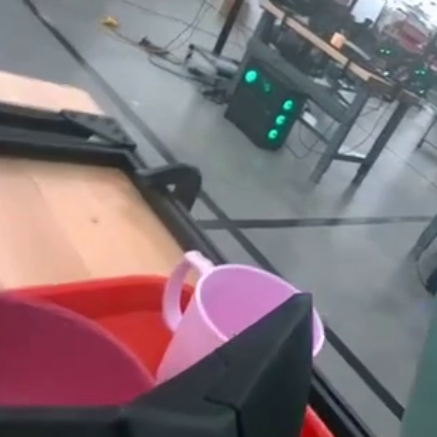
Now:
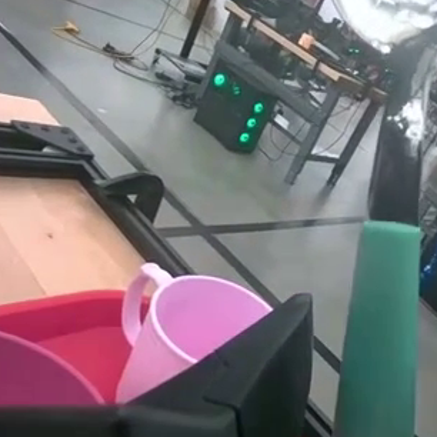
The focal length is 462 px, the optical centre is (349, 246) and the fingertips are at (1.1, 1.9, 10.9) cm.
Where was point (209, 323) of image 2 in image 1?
[248, 310]
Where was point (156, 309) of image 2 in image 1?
[200, 293]
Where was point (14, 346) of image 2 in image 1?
[73, 322]
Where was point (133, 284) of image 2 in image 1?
[176, 271]
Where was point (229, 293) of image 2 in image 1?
[268, 283]
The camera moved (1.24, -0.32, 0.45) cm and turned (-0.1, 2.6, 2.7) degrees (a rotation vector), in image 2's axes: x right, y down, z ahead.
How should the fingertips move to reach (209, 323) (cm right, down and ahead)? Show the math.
Match in image 1: (248, 310)
Lens distortion: small
With the camera's turn undone = (248, 310) rotated by (0.1, -2.6, -2.7) degrees = (229, 315)
Disparity in x = 229 − 209 = 20 px
Pixels from centre = 229 − 349 = -120 px
Depth = (focal length × move right − pixels from centre × move ahead) / disparity = (462 × 1.24 − (-120) × 0.45) / 20 = (572.88 − (-54)) / 20 = 626.88 / 20 = 31.3 cm
Right of the camera = (x − centre x) × depth / focal length = (209 − 349) × 31.3 / 462 = -9.5 cm
Down from the camera = (y − centre y) × depth / focal length = (323 − 246) × 31.3 / 462 = 5.2 cm
Offset = (right, down, depth) − fingertips = (-9.5, 5.2, 31.3) − (1.1, 1.9, 10.9) = (-10.6, 3.3, 20.4) cm
Between the fingers? no
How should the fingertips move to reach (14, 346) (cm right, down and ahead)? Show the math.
Match in image 1: (73, 322)
Lens distortion: small
With the camera's turn undone = (73, 322) rotated by (0.1, -2.6, -2.7) degrees = (48, 337)
Disparity in x = 48 − 14 = 34 px
Pixels from centre = 48 − 349 = -301 px
Depth = (focal length × move right − pixels from centre × move ahead) / disparity = (462 × 1.24 − (-301) × 0.45) / 34 = (572.88 − (-135.45)) / 34 = 708.33 / 34 = 20.8 cm
Right of the camera ≈ -15.3 cm
Down from the camera ≈ 4.6 cm
Offset = (right, down, depth) − fingertips = (-15.3, 4.6, 20.8) − (1.1, 1.9, 10.9) = (-16.4, 2.7, 9.9) cm
Between the fingers? no
